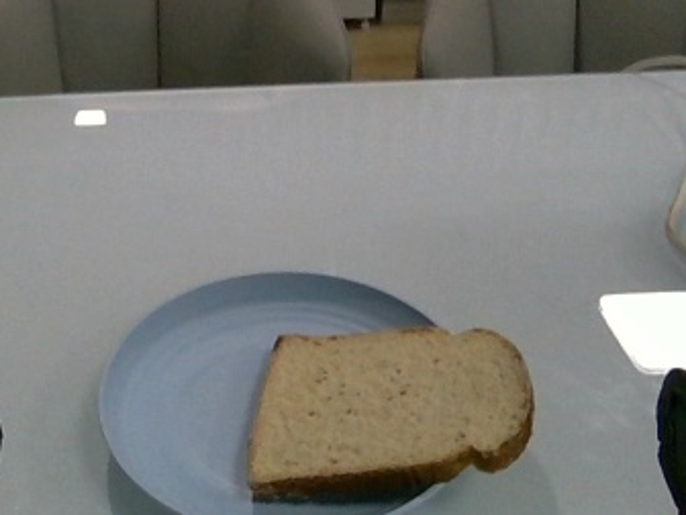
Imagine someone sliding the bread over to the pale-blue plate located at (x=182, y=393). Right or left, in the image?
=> left
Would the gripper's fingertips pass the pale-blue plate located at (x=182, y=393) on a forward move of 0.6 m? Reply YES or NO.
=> YES
